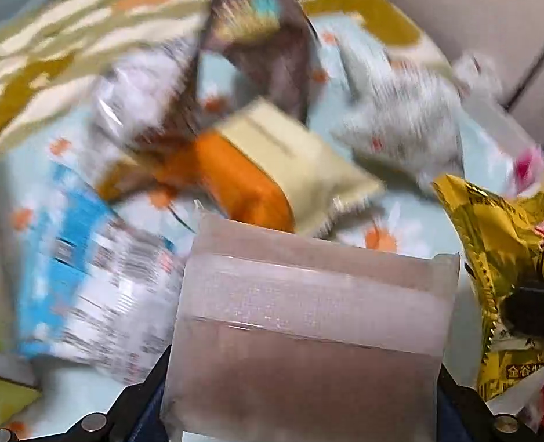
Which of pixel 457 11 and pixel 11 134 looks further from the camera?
pixel 457 11

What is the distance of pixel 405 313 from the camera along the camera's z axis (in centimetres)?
9.1

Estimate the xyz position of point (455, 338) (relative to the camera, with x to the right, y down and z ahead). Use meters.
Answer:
(0.112, 0.070, 0.189)

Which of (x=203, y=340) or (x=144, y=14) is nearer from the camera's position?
(x=203, y=340)

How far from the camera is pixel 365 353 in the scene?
0.290 feet

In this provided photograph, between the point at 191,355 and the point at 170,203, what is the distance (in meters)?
0.170

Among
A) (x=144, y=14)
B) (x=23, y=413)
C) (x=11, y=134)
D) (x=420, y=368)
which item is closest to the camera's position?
(x=420, y=368)

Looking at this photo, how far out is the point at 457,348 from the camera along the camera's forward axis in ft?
0.607

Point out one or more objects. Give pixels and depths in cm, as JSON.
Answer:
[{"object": "blue-white packet", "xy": [94, 274], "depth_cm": 15.3}, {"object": "brown packet", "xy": [262, 31], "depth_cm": 21.7}, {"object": "silver packet", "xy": [402, 123], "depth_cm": 19.3}]

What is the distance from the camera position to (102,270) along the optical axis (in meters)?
0.153

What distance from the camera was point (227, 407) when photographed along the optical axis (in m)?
0.087

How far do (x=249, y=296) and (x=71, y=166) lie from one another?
0.252m

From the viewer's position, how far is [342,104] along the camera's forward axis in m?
0.291

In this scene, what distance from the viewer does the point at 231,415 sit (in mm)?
87

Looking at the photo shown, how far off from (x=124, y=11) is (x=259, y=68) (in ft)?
2.449

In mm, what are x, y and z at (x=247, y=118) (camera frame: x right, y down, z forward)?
(-15, -63, 212)

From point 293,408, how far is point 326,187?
0.133 m

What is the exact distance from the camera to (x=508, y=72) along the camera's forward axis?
681 millimetres
